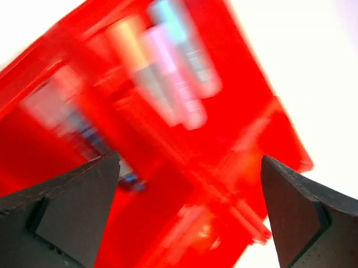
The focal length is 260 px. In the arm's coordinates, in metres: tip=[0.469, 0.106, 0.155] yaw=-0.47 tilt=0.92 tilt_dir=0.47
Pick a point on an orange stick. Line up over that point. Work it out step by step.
Orange stick: at (129, 43)
Spot straight below the gripper: (105, 125)
Offset right in the image ≈ 0.019 m
Offset up in the image ≈ 0.079 m
Image right, in the arm's axes = (cos(yaw), sin(yaw)) = (cos(-0.47), sin(-0.47)) = (0.892, -0.453)
Image up, in the arm's axes = (-sin(yaw), cos(yaw)) = (0.453, 0.892)
Move = offset right * image right + offset up * image up = 0.019 * (0.892, -0.453) + 0.079 * (0.453, 0.892) = (0.053, 0.062) m
Goal = tip + move = (0.469, 0.106) + (0.053, 0.062) = (0.522, 0.168) m
Distance to move = sqrt(0.053^2 + 0.062^2) = 0.082 m
Already lined up (within 0.02 m)? 0.082 >= 0.02, so no
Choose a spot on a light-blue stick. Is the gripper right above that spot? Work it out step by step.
Light-blue stick: at (186, 43)
Spot straight below the gripper: (105, 125)
Offset right in the image ≈ 0.084 m
Offset up in the image ≈ 0.084 m
Image right, in the arm's axes = (cos(yaw), sin(yaw)) = (cos(-0.47), sin(-0.47)) = (0.892, -0.453)
Image up, in the arm's axes = (-sin(yaw), cos(yaw)) = (0.453, 0.892)
Move = offset right * image right + offset up * image up = 0.084 * (0.892, -0.453) + 0.084 * (0.453, 0.892) = (0.113, 0.037) m
Goal = tip + move = (0.469, 0.106) + (0.113, 0.037) = (0.582, 0.143) m
Distance to move = sqrt(0.113^2 + 0.037^2) = 0.119 m
Lined up (within 0.02 m)? 0.119 >= 0.02, so no
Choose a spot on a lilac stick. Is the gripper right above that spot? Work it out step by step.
Lilac stick: at (175, 82)
Spot straight below the gripper: (105, 125)
Offset right in the image ≈ 0.070 m
Offset up in the image ≈ 0.042 m
Image right, in the arm's axes = (cos(yaw), sin(yaw)) = (cos(-0.47), sin(-0.47)) = (0.892, -0.453)
Image up, in the arm's axes = (-sin(yaw), cos(yaw)) = (0.453, 0.892)
Move = offset right * image right + offset up * image up = 0.070 * (0.892, -0.453) + 0.042 * (0.453, 0.892) = (0.081, 0.006) m
Goal = tip + move = (0.469, 0.106) + (0.081, 0.006) = (0.550, 0.112) m
Distance to move = sqrt(0.081^2 + 0.006^2) = 0.081 m
Lined up (within 0.02 m)? 0.081 >= 0.02, so no
